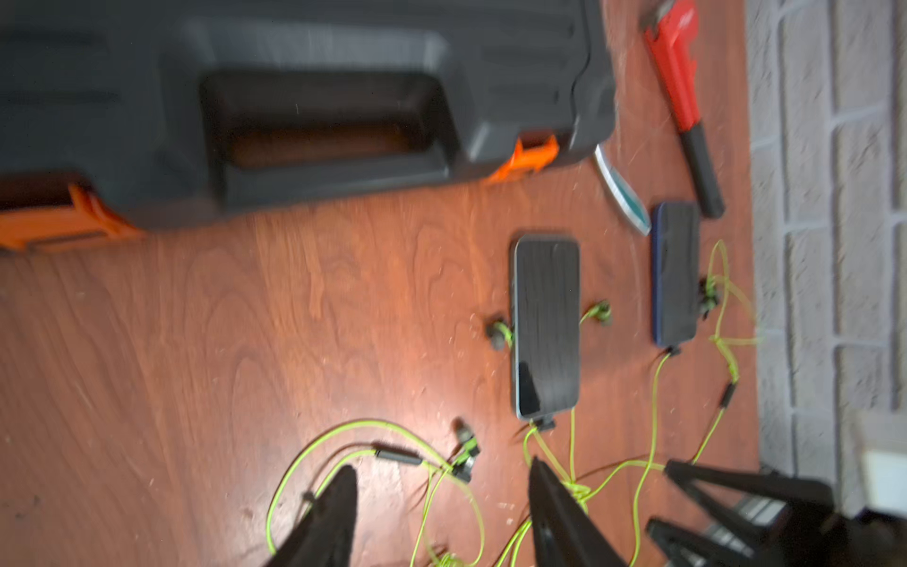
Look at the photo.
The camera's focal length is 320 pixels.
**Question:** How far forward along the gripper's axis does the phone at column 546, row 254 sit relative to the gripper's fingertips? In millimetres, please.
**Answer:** 196 mm

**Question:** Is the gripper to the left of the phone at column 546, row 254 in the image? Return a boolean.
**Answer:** true

